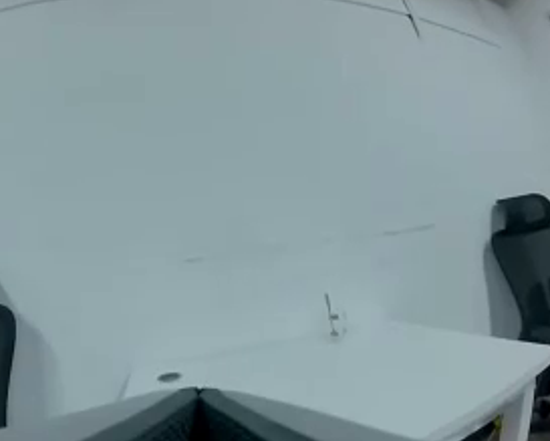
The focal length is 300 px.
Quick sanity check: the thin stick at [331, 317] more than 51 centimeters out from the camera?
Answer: Yes
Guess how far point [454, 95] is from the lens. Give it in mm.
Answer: 1441
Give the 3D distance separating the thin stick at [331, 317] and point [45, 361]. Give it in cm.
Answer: 88.6
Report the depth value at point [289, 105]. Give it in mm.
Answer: 1096
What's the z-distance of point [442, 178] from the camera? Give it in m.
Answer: 1.301
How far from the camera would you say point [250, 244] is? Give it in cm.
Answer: 96.3
